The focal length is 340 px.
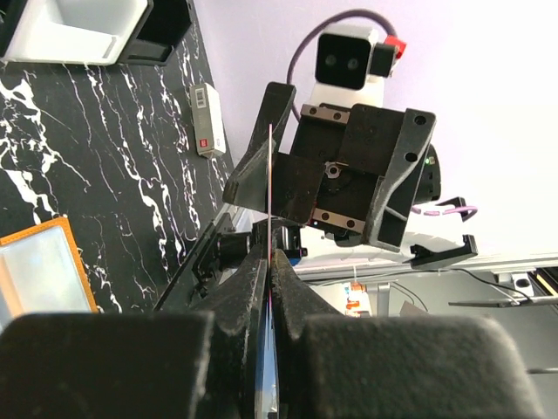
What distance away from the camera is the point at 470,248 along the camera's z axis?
19.33 inches

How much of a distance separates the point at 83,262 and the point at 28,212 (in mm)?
64

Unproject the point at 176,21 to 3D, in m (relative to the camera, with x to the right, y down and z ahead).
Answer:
(-0.111, -0.221, 0.393)

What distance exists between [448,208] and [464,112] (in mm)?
330

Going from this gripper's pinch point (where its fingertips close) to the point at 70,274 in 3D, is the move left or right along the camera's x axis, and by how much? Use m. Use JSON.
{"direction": "left", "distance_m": 0.151}

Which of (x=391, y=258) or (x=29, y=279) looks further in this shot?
(x=391, y=258)

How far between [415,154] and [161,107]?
0.362 meters

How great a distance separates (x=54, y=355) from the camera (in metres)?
0.032

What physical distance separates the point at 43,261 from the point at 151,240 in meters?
0.164

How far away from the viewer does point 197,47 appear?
2.085 ft

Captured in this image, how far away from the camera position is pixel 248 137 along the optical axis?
0.794m

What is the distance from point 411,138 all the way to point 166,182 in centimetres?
32.6

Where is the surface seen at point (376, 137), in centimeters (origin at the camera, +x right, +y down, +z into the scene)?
(7.5, -5.4, 24.8)

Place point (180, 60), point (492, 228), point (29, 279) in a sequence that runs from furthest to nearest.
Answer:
point (492, 228)
point (180, 60)
point (29, 279)

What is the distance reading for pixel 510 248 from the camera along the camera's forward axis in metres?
0.830

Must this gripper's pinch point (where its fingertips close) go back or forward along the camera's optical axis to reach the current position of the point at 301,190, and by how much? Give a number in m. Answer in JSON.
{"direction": "forward", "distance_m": 0.110}

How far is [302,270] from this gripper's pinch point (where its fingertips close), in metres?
0.755

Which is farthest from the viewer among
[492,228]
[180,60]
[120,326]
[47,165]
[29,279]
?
[492,228]

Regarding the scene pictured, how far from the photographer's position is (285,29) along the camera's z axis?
68.0 centimetres

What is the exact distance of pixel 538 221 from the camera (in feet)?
2.609

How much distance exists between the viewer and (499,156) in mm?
746

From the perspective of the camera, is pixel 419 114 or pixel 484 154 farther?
pixel 484 154

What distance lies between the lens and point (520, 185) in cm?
76.8

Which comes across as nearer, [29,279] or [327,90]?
[29,279]

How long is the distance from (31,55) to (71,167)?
0.093 metres

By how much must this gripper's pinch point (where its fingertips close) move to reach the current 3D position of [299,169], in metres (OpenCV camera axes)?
(0.022, -0.051, 0.112)

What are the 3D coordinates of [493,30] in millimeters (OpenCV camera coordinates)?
(416, -343, 638)
